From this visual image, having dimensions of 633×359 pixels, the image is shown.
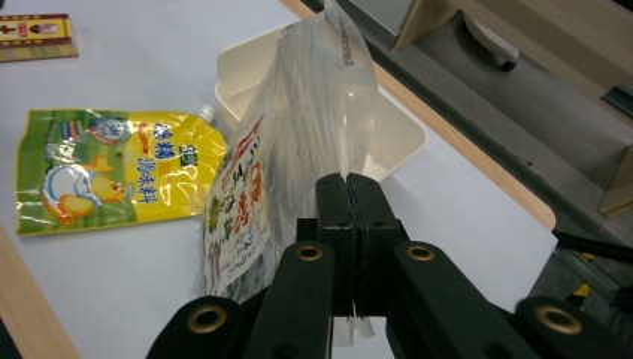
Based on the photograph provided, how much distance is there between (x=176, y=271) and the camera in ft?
1.053

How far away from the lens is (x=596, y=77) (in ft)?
3.705

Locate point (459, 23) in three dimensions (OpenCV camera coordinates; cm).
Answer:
(83.5, -90.8, 187.6)

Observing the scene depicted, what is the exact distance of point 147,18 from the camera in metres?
0.499

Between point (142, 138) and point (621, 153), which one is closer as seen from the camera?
point (142, 138)

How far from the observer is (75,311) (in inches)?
11.29

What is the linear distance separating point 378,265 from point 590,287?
1.496 meters

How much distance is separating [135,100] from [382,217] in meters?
0.430

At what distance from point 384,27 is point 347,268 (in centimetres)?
171.6

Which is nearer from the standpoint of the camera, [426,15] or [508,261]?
[508,261]

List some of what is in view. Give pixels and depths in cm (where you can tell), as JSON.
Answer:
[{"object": "white divided container", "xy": [403, 127], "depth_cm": 38.7}, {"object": "yellow spouted pouch", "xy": [112, 172], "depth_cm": 34.5}, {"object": "small flat packet", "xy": [38, 36], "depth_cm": 40.9}, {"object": "seaweed bag", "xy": [247, 202]}]

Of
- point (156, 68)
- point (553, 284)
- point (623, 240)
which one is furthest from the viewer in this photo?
point (623, 240)

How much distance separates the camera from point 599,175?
4.732ft

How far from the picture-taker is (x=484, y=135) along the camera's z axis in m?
1.429

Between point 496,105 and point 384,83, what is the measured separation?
4.149ft

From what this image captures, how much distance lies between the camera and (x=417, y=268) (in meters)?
0.065

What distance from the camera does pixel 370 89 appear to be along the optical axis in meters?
0.145

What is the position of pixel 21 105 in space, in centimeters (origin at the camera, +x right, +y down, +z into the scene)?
(-34.7, -8.7, 38.0)
